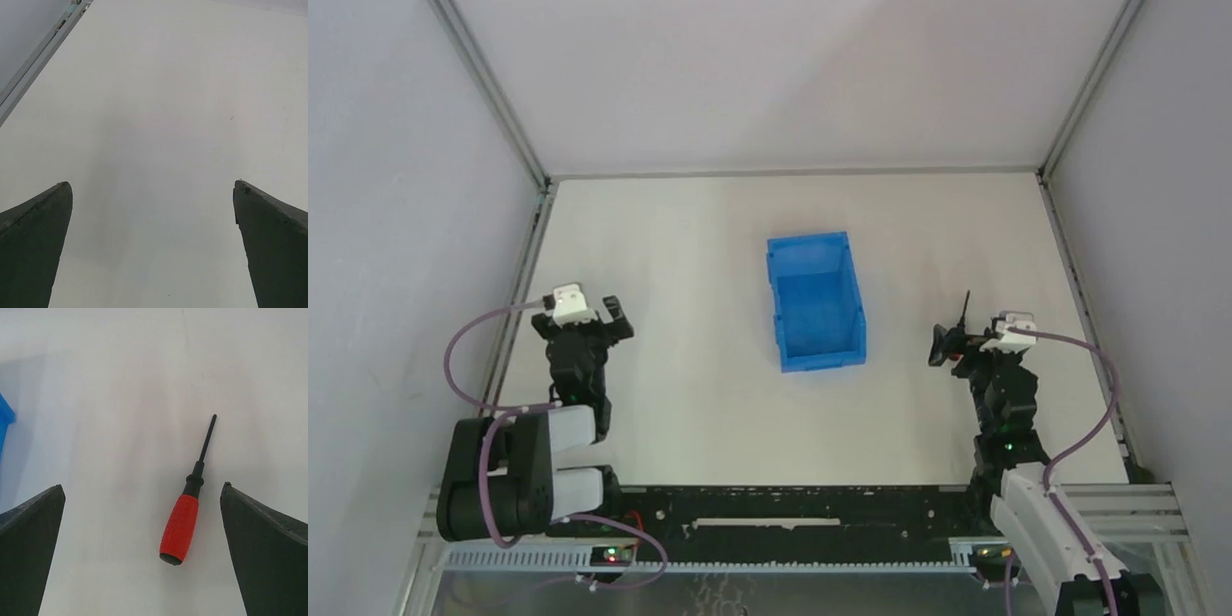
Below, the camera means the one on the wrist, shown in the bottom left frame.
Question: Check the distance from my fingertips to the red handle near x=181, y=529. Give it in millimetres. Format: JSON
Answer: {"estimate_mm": 86}

